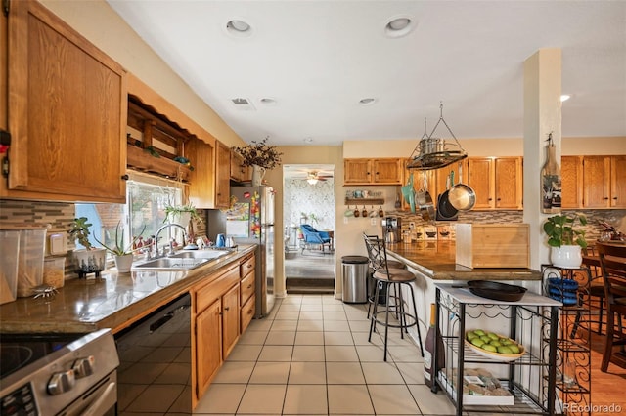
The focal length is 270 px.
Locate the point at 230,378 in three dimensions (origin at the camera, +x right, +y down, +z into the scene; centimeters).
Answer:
(-66, 136, 212)

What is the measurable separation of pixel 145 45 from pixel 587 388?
158 inches

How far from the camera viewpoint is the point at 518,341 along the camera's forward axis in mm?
1916

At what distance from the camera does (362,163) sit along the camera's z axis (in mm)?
4039

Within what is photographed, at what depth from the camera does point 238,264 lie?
2605 mm

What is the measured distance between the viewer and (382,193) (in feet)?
13.6

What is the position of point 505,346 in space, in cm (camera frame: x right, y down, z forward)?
(120, 87, 167)

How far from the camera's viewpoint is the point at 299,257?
7.48 metres

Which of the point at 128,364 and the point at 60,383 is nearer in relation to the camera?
the point at 60,383

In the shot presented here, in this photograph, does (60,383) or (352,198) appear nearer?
(60,383)

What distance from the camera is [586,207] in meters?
3.77

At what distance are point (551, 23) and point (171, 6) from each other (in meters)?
2.20

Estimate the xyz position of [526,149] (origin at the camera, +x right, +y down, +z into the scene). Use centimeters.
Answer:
(155, -42, 193)

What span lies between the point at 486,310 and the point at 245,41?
100 inches

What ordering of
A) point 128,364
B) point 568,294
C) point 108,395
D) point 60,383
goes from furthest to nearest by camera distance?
point 568,294
point 128,364
point 108,395
point 60,383

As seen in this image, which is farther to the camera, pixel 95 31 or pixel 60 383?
pixel 95 31

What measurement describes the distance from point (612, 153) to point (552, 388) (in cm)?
410

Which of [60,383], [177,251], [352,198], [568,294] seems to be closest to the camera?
[60,383]

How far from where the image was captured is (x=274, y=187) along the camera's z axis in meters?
4.32

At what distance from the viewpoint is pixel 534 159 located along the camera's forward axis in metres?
1.84

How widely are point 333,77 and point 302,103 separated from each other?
0.56m

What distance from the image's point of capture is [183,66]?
204 centimetres

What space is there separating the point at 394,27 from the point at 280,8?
0.70 metres
